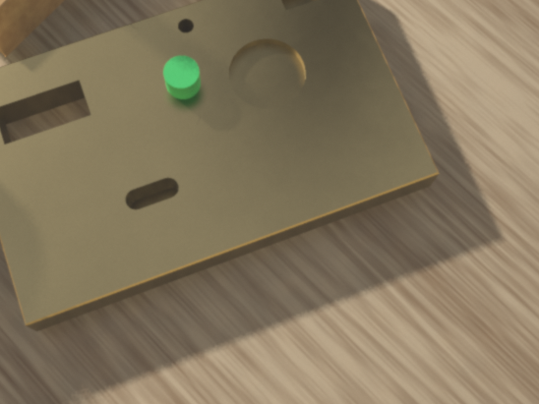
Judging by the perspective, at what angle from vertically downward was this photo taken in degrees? About 16 degrees.
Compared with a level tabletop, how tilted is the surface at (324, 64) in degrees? About 0 degrees.
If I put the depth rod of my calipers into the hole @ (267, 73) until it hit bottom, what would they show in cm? About 0.3 cm.
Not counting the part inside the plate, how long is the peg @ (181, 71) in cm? About 0.9 cm.
